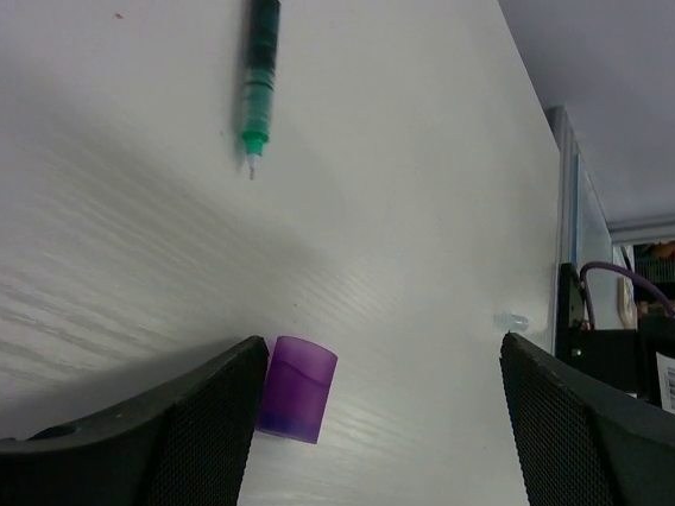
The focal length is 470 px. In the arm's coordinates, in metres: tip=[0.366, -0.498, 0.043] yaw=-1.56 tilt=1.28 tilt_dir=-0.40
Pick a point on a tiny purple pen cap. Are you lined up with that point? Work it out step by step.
Tiny purple pen cap: at (301, 368)
Going straight down, the gripper lands at: (305, 349)
Offset right in the image ~ -0.017 m
Offset up in the image ~ -0.007 m
Image right, in the arm's axes = (cos(yaw), sin(yaw)) = (cos(-1.56), sin(-1.56)) = (0.011, -1.000)
Image up, in the arm's axes = (-sin(yaw), cos(yaw)) = (1.000, 0.011)
Move = offset right * image right + offset up * image up = -0.017 * (0.011, -1.000) + (-0.007) * (1.000, 0.011) = (-0.007, 0.017) m
Target = tip + move = (0.366, -0.498) + (-0.007, 0.017) = (0.359, -0.481) m
Length of the move = sqrt((-0.007)**2 + 0.017**2) = 0.018 m
Lined up (within 0.02 m)? 0.018 < 0.02, so yes
